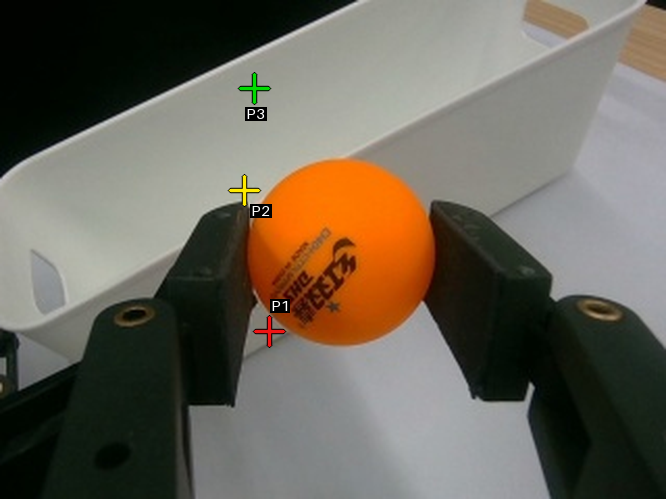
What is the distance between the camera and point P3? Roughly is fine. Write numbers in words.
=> twenty-three centimetres
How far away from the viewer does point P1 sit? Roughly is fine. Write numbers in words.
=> twenty-two centimetres
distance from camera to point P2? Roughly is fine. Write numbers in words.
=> twenty-six centimetres
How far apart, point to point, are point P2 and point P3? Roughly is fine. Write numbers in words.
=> six centimetres
